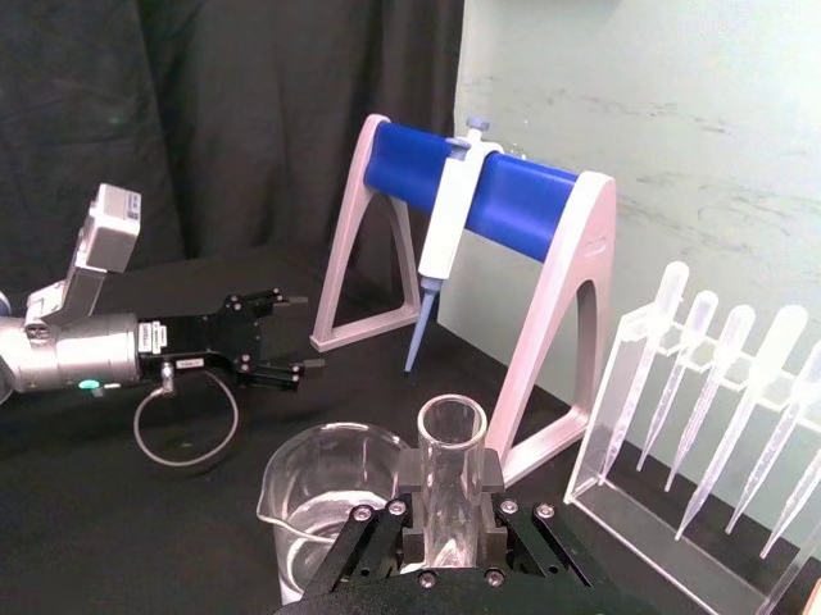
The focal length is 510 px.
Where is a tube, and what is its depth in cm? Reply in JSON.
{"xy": [452, 422], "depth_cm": 14.5}
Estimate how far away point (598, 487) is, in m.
0.456
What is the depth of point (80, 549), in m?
0.375
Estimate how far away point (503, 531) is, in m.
0.133
